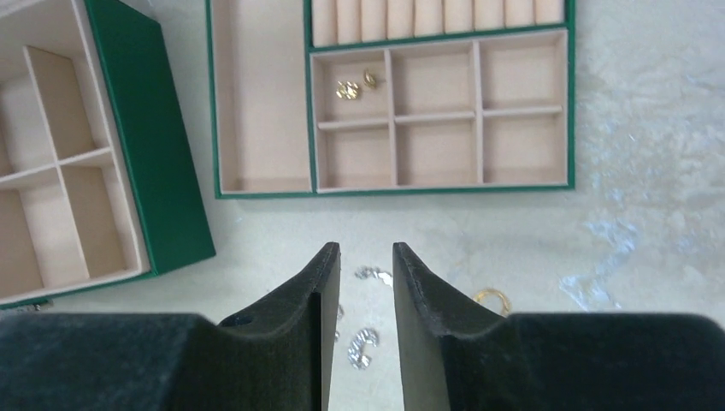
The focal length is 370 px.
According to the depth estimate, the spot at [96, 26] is 20.5 cm from the camera.
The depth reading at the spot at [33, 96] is 27.7 cm.
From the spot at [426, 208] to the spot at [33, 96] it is 30.4 cm.
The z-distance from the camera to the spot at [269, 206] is 25.7 cm.
